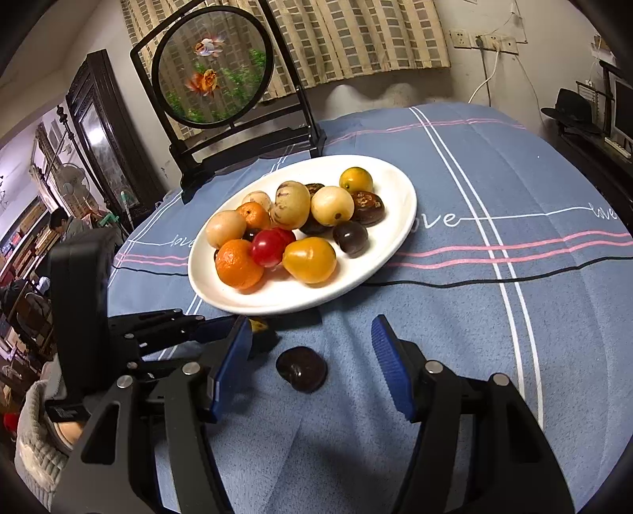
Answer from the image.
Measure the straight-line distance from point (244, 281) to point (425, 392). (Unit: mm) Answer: 173 millimeters
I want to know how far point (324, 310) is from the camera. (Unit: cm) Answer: 18.3 centimeters
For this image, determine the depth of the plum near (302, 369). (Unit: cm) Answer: 14.0 centimeters
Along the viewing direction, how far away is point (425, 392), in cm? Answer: 6.7 centimeters
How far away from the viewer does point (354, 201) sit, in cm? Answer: 23.5 centimeters
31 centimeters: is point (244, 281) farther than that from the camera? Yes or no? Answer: no
